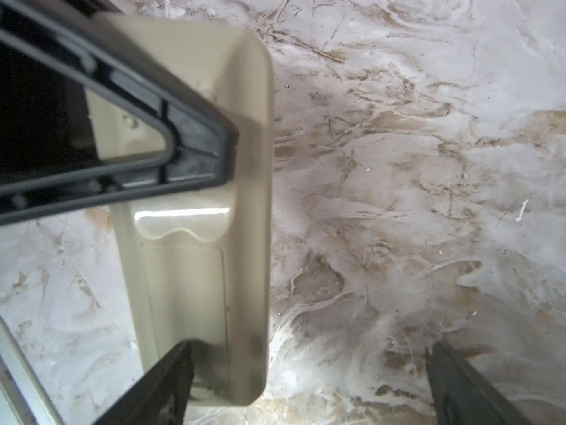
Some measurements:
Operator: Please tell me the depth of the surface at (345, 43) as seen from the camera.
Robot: 0.24 m
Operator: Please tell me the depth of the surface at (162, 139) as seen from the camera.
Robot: 0.07 m
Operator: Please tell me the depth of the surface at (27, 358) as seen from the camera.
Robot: 0.23 m
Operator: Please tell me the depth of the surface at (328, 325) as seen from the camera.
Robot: 0.19 m
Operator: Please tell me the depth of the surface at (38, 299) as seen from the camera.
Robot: 0.24 m
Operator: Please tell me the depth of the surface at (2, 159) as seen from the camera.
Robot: 0.08 m
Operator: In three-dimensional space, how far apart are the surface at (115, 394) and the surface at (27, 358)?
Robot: 0.08 m
